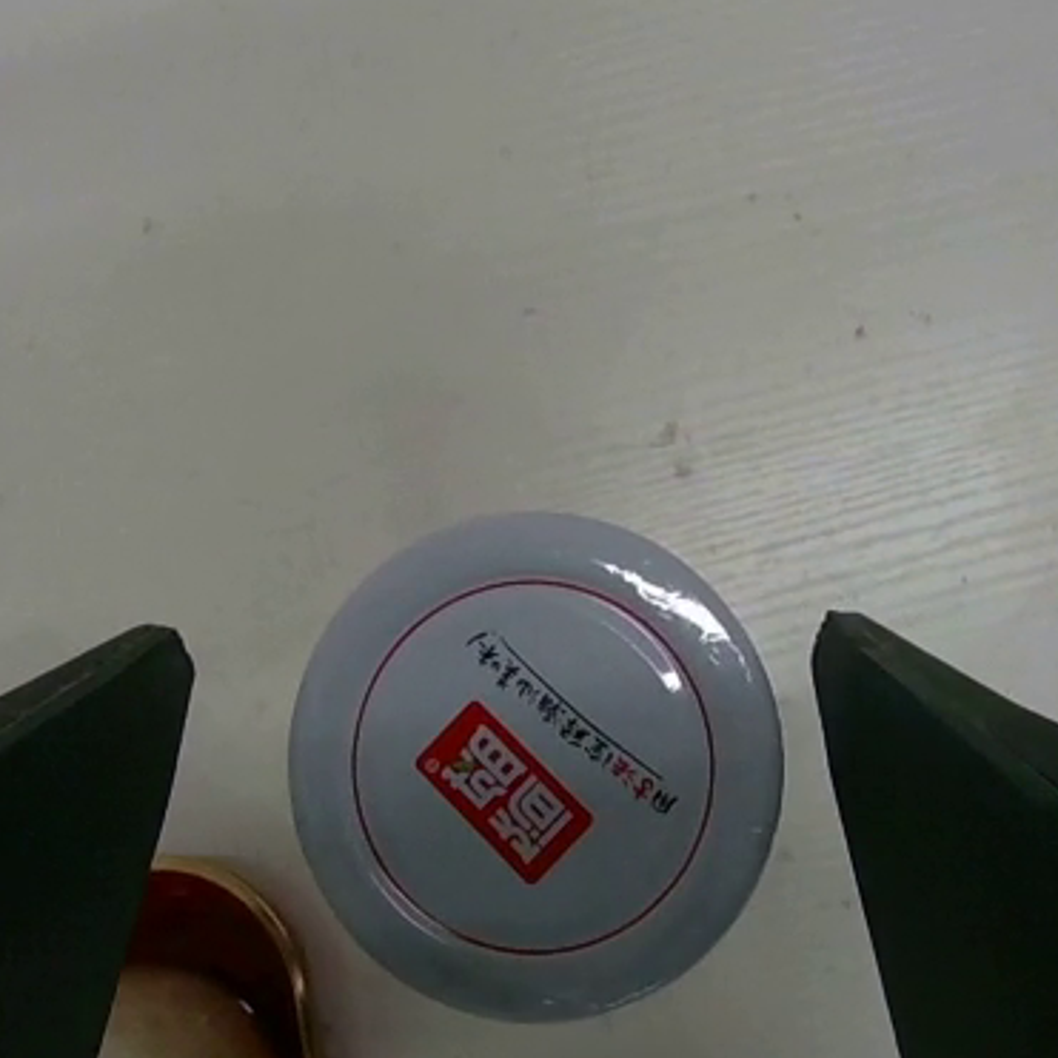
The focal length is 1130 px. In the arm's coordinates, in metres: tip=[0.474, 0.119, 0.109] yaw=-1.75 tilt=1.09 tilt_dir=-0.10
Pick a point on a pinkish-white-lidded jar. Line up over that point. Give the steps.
Pinkish-white-lidded jar: at (534, 762)
Spot straight below the gripper: (497, 645)
Error right in the image ≈ 0.006 m
Error up in the image ≈ -0.015 m
Image right, in the arm's axes = (cos(yaw), sin(yaw)) = (cos(-1.75), sin(-1.75)) = (-0.178, -0.984)
Image up, in the arm's axes = (-sin(yaw), cos(yaw)) = (0.984, -0.178)
Move = error right · image right + error up · image up = 0.006 · (-0.178, -0.984) + (-0.015) · (0.984, -0.178) = (-0.016, -0.003) m
New position = tip + move = (0.474, 0.119) + (-0.016, -0.003) = (0.458, 0.116) m
Length of the move = √((-0.016)² + (-0.003)²) = 0.016 m
Lined up before the move (within 0.02 m)? 0.016 < 0.02, so yes
